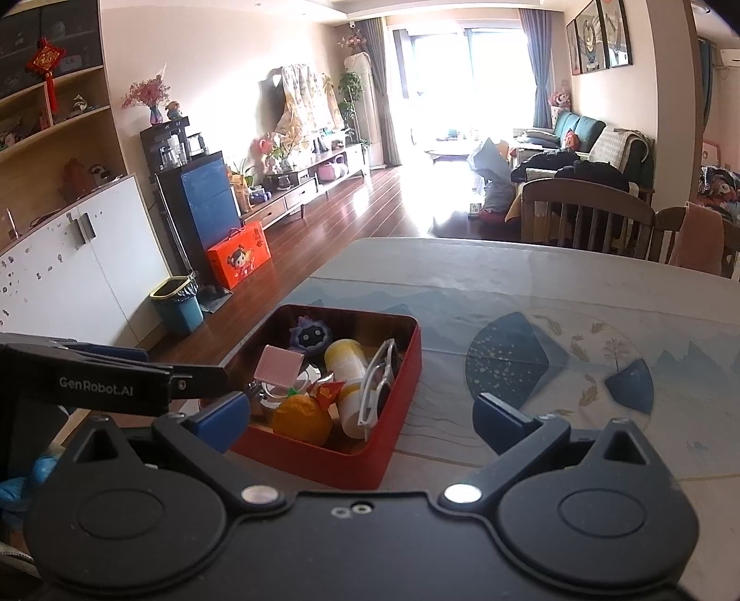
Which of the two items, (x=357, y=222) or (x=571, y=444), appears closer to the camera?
(x=571, y=444)

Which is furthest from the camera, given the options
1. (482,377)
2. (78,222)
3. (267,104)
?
(267,104)

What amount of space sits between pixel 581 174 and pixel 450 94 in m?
3.34

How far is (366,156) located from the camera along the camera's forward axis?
4.27 meters

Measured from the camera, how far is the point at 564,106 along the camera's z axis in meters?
3.23

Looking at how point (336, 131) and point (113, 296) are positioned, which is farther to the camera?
point (336, 131)

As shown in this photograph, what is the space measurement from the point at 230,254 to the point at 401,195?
6.775ft

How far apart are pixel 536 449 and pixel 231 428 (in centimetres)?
9.4

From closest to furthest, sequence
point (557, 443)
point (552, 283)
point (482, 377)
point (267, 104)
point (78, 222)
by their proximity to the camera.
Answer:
point (557, 443) < point (482, 377) < point (552, 283) < point (78, 222) < point (267, 104)

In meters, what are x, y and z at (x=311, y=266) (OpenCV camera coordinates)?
(-0.364, -0.356, 2.389)

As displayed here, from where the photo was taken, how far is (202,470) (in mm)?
62

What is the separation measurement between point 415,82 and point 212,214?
11.890 feet

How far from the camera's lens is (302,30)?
2.97 meters

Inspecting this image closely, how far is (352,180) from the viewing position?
166.99 inches

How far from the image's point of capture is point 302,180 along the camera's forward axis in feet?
10.28

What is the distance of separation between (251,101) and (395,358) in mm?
3231

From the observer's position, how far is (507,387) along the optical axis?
0.35m

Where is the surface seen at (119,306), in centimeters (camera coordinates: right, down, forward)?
(-135.4, -5.9, 157.2)

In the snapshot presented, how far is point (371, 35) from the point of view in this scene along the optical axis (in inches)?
137.84

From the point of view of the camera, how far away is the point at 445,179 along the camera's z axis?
10.720 feet

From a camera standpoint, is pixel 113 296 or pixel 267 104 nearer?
pixel 113 296

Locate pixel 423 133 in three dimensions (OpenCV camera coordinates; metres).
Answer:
(0.836, -2.556, 4.280)

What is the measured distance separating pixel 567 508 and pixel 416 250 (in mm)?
617
